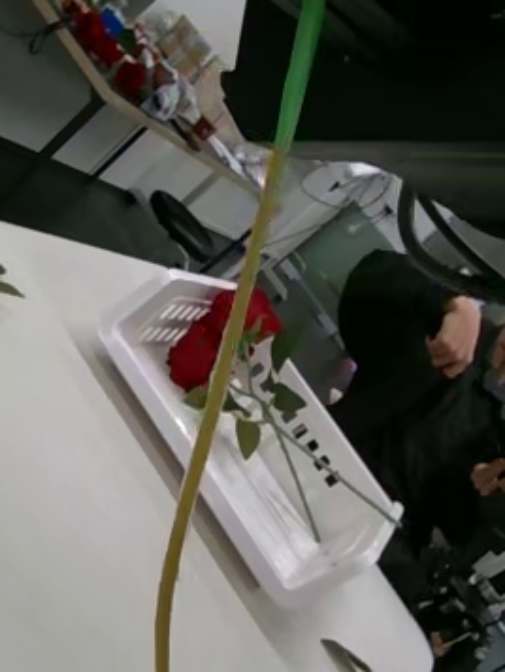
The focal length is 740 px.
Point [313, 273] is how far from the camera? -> Roughly 240.2 inches
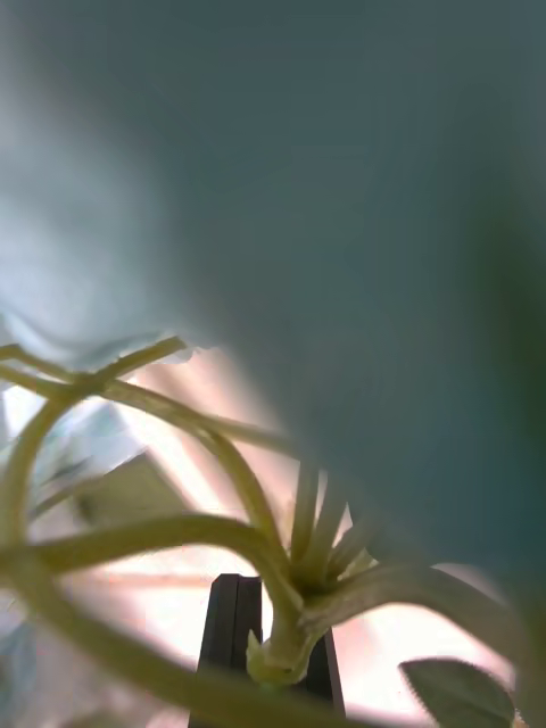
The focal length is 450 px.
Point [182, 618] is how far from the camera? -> Roughly 12.2 inches
